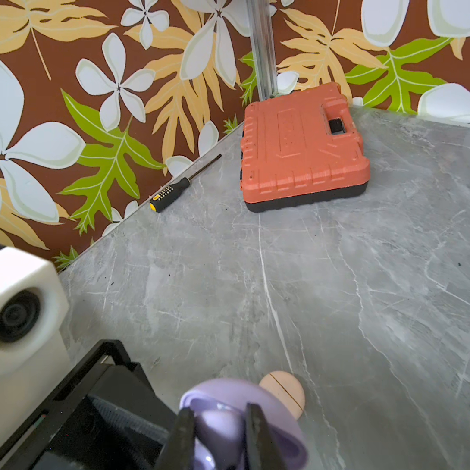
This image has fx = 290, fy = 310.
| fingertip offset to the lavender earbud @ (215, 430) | Right 0.0 cm, down 0.6 cm, forward 0.2 cm |
